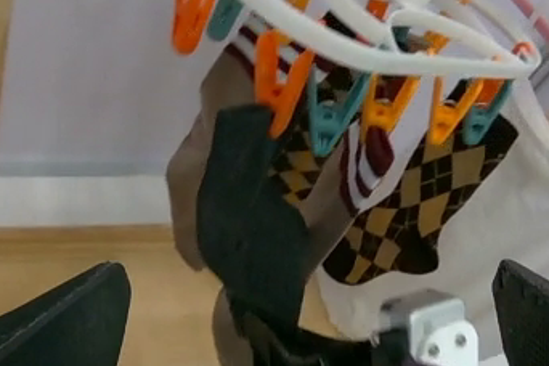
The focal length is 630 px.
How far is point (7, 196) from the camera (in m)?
0.743
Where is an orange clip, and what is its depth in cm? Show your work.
Location: (272, 92)
Endpoints: (254, 76), (299, 94)
Span in pixels = sqrt((299 - 254)**2 + (94 - 76)**2) = 48 px
Actual span ~ 2.6 cm
Distance = focal length * actual span / span in pixels = 630 * 2.6 / 48 = 34.1 cm
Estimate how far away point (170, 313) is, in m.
0.731
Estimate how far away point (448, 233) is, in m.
0.720
